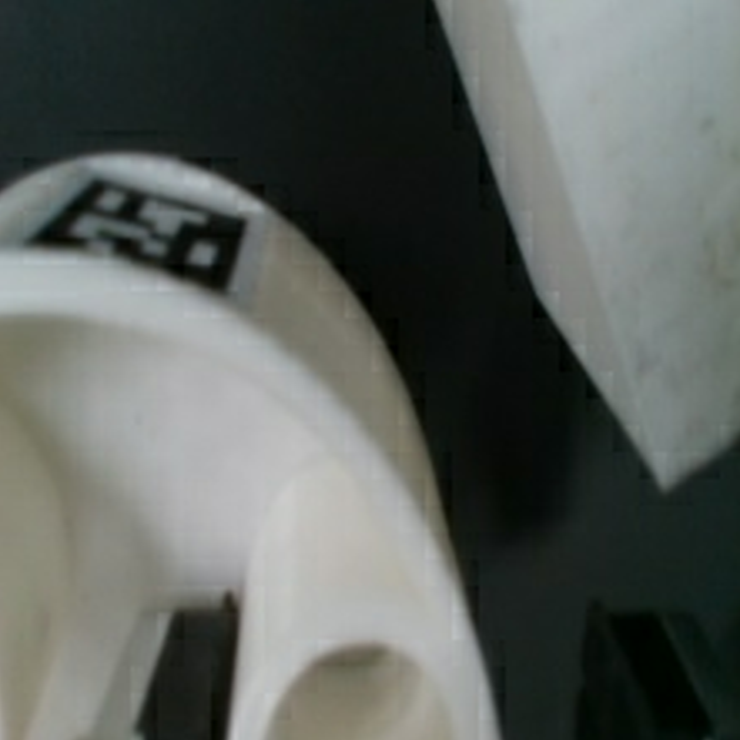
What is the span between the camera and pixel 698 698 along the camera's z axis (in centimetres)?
6.8

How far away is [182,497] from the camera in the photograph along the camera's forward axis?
89 mm

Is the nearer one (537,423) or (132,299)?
(132,299)

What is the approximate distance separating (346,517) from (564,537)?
43 millimetres

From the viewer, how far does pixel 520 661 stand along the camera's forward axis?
0.101m

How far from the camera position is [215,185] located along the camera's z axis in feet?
0.247

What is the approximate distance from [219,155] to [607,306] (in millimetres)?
53

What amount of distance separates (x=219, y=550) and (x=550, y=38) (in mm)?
70

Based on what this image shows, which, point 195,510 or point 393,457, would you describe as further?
point 195,510

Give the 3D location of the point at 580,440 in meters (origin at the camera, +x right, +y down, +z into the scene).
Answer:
(0.037, 0.007, 0.092)

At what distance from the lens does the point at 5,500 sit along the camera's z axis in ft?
0.258

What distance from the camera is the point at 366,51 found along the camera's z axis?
7.6 cm

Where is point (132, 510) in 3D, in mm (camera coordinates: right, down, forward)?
(-39, 13, 89)

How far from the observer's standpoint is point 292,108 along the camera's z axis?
76 millimetres

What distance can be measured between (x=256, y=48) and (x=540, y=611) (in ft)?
0.243

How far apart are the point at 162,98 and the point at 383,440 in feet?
0.136

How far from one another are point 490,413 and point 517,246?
17 mm

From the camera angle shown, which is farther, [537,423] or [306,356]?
[537,423]

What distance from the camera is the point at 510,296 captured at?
8.5cm

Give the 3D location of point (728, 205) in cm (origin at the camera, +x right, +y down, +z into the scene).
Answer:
(3.5, -0.9, 5.1)

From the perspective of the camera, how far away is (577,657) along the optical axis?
102mm
